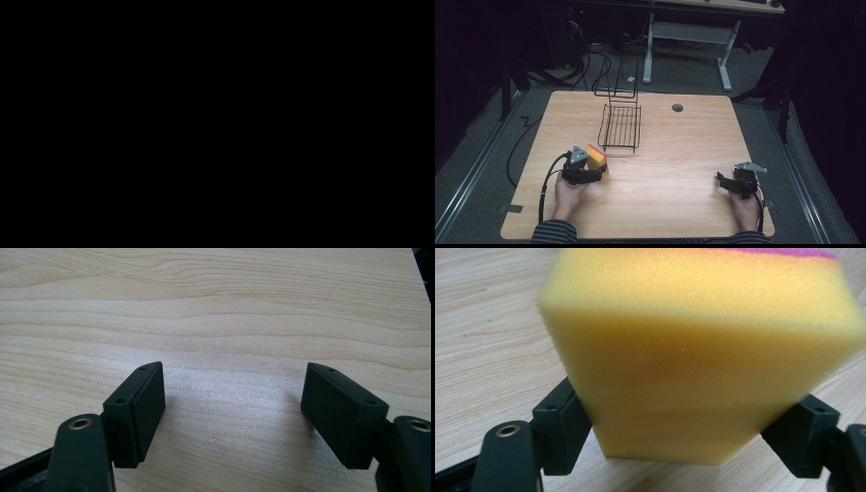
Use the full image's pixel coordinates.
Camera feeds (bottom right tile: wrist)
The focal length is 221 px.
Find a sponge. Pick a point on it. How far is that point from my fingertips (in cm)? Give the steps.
Where the fingertips would meet: pixel (669, 384), depth: about 11.4 cm
Sponge: pixel (699, 365), depth: about 4.7 cm
Ahead = object depth - fingertip depth = 4.7 - 11.4 = -6.7 cm
Right of the fingertips: about 0.1 cm
Down from the fingertips: about -0.8 cm
Distance = sqrt(ahead^2 + right^2 + down^2) = sqrt((-6.7)^2 + 0.1^2 + (-0.8)^2) = 6.7 cm
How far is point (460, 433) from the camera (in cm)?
13.3
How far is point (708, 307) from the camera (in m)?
0.037
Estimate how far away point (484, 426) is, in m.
0.136
